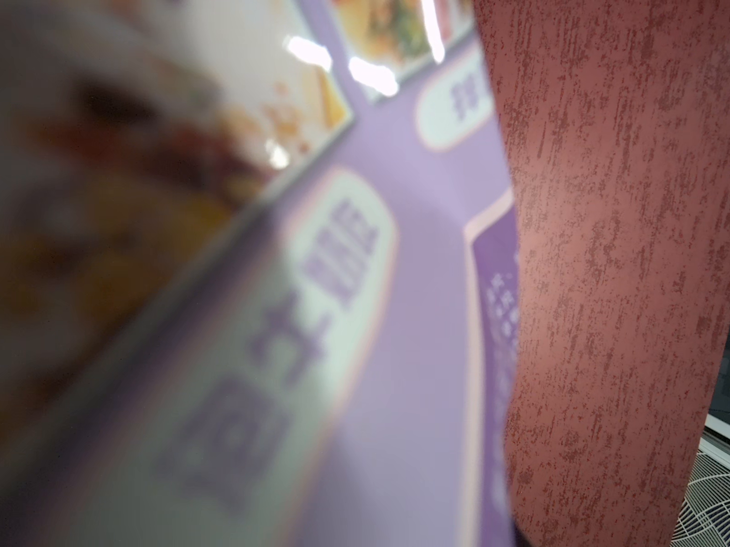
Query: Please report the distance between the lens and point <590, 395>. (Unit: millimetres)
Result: 612 millimetres.
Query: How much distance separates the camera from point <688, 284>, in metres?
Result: The camera is 0.579 metres from point <688, 284>.
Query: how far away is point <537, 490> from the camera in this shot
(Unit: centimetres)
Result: Close to 64.5 centimetres.
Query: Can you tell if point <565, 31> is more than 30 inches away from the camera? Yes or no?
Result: no
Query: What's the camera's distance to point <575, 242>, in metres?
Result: Somewhere near 0.568 metres.
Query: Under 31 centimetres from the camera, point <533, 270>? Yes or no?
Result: no
